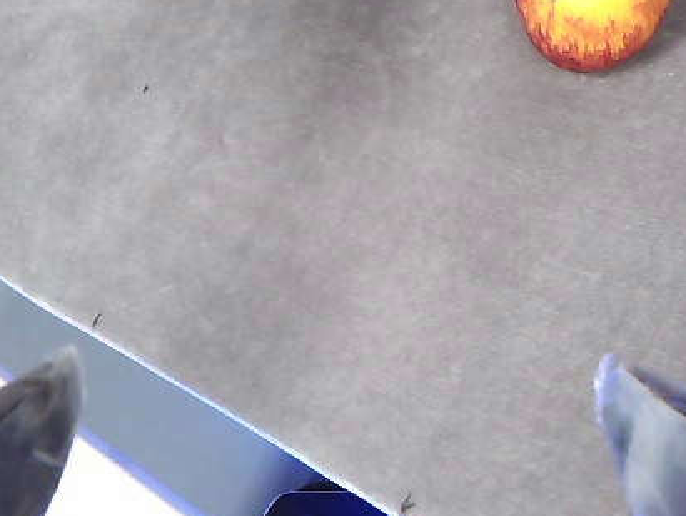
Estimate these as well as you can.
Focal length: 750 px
If I'm looking through this camera, how far away is point (227, 124) (millimeters)? Number only. 462
Looking at this photo, is point (586, 70) or point (89, 77) farther from where the picture was taken? point (89, 77)
please estimate depth for point (266, 75)
Use millimeters. Number only. 463
